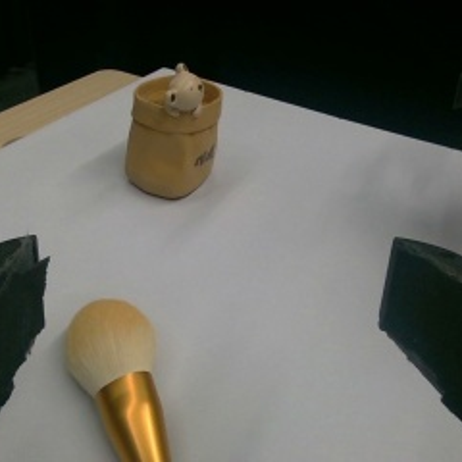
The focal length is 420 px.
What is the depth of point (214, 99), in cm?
35.0
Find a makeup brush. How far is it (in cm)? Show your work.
Position in the image: (116, 380)
Opposite edges: (82, 386), (153, 378)
Apparent size = √((153 − 82)² + (386 − 378)²) = 71 px
Actual size ≈ 3.5 cm
Distance from the camera = focal length × actual size ÷ apparent size = 420 × 3.5 ÷ 71 = 20.7 cm
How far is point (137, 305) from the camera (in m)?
0.265
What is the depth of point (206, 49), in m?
1.022
